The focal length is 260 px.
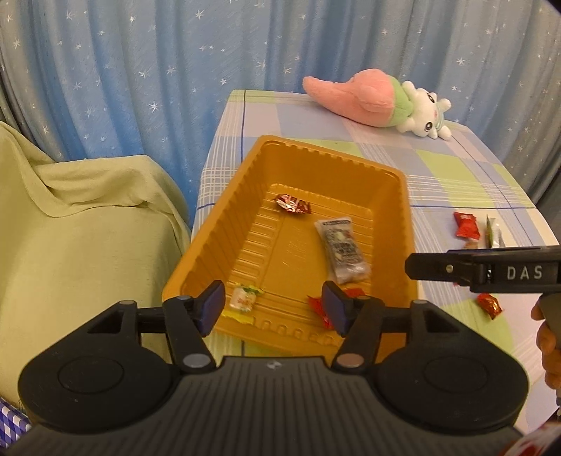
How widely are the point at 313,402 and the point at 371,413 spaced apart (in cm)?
1.3

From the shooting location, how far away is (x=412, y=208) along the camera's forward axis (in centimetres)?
38.4

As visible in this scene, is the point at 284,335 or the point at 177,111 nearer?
the point at 284,335

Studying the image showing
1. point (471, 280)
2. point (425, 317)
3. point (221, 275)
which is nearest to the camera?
point (425, 317)

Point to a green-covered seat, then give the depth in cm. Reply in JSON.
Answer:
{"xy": [81, 225], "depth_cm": 71.2}

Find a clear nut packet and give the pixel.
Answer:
[342,251]

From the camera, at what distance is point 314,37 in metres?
0.59

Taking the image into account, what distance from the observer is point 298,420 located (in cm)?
4.1

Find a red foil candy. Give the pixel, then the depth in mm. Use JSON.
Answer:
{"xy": [293, 204], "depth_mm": 339}

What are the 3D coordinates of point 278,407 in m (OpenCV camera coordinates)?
(0.001, 0.039, 0.045)

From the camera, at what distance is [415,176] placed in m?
0.44

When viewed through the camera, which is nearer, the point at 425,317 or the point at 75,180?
the point at 425,317

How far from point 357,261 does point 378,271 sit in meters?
0.03

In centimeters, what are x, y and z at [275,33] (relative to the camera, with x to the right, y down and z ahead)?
(0.4, -51.0, 57.3)

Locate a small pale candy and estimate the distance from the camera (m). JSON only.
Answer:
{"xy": [242, 299], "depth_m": 0.252}

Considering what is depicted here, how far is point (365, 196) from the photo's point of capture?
0.36 meters

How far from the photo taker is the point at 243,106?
0.57m

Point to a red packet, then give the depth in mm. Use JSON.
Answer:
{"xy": [466, 225], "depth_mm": 341}

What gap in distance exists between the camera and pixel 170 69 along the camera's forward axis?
63.0 cm

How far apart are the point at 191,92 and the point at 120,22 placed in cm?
33.5

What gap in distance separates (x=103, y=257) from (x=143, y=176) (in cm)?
27.3

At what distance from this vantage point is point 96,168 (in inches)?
27.05

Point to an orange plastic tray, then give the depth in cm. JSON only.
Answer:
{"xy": [224, 214], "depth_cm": 26.3}
